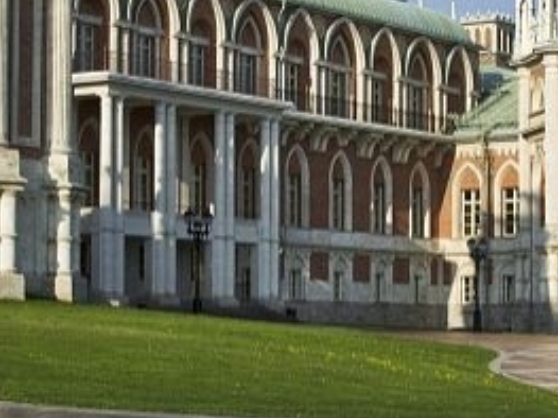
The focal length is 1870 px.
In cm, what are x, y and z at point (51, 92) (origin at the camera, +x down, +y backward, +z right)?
(-354, -5713, -689)

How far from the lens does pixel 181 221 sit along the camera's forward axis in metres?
72.7

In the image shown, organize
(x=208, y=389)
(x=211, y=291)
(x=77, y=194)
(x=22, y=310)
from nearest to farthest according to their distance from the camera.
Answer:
1. (x=208, y=389)
2. (x=22, y=310)
3. (x=77, y=194)
4. (x=211, y=291)

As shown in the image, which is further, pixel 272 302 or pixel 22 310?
pixel 272 302

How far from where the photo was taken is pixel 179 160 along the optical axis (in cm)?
7484

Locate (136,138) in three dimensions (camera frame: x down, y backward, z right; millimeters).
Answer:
(-2724, -73149, -5534)

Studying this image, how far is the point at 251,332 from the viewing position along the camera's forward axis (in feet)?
157

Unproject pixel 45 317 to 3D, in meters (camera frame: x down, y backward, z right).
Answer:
(2.66, -46.14, -5.74)

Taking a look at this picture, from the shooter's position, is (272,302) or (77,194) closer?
(77,194)

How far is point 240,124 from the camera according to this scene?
76.5m

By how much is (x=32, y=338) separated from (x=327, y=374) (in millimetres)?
6660

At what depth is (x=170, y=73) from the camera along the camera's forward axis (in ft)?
258

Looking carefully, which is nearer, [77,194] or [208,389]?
[208,389]

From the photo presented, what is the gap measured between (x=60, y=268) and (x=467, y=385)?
68.8ft

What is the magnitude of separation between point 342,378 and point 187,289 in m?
36.9

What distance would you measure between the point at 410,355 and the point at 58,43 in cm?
1693

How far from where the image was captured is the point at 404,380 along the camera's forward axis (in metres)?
38.2

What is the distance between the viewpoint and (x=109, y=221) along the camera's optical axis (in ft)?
225

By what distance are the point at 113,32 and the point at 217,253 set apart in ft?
32.7

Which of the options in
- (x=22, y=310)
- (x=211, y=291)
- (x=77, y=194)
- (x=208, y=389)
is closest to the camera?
(x=208, y=389)

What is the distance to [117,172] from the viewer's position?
69000 millimetres

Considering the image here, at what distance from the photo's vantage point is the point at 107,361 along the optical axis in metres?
36.4

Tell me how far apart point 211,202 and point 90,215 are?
25.7ft
